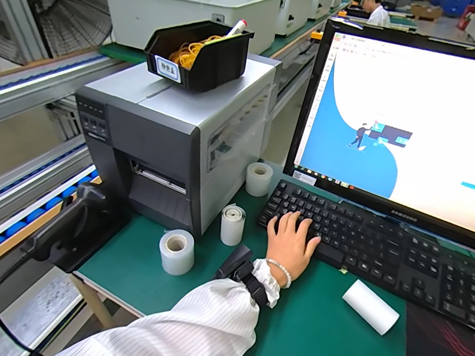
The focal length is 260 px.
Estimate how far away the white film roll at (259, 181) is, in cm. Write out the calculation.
Edge pixels: (259, 162), (259, 197)
Actual span: about 8.8 cm
Apparent span = 197 - 162 = 35 px
Depth = focal length * actual span / apparent span = 260 * 8.8 / 35 = 65.4 cm
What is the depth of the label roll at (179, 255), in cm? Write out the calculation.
Edge pixels: (176, 229), (176, 275)
Actual span: about 8.9 cm
Apparent span = 275 - 229 = 46 px
Depth = focal length * actual span / apparent span = 260 * 8.9 / 46 = 50.3 cm
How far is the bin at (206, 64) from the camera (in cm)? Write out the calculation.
Edge pixels: (144, 53), (247, 53)
Actual span: about 18.8 cm
Apparent span = 247 - 144 = 103 px
Depth = focal length * actual span / apparent span = 260 * 18.8 / 103 = 47.5 cm
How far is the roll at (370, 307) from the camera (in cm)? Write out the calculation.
Edge pixels: (349, 288), (392, 326)
Actual span: about 10.0 cm
Apparent span = sqrt((392 - 349)^2 + (326 - 288)^2) = 57 px
Depth = focal length * actual span / apparent span = 260 * 10.0 / 57 = 45.6 cm
